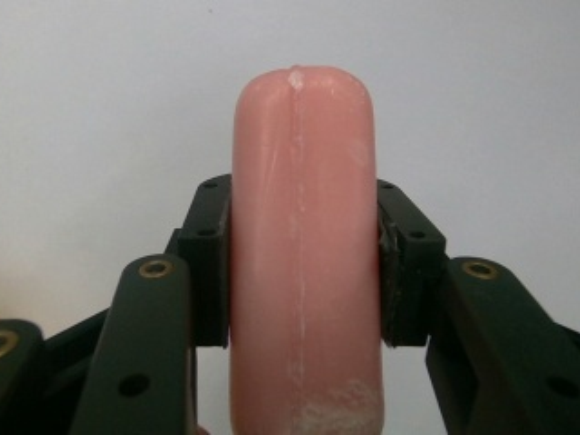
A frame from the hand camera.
[request] Estimate the real-world distance between the pink sausage at (303, 245) and the spot at (417, 53). Report lengths in cm. If it isn't there, say "null".
[reply] 24.9 cm
[request] What is the distance between the camera and the spot at (261, 223), in cm?
[reply] 7.1 cm
